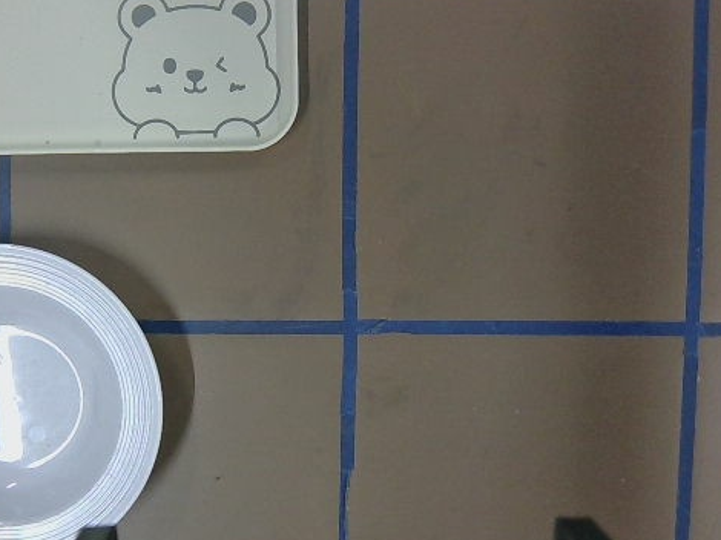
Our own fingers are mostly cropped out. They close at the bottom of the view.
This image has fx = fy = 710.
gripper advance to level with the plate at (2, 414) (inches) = 13.4
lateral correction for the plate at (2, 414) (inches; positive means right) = -8.3
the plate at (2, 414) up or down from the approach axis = down
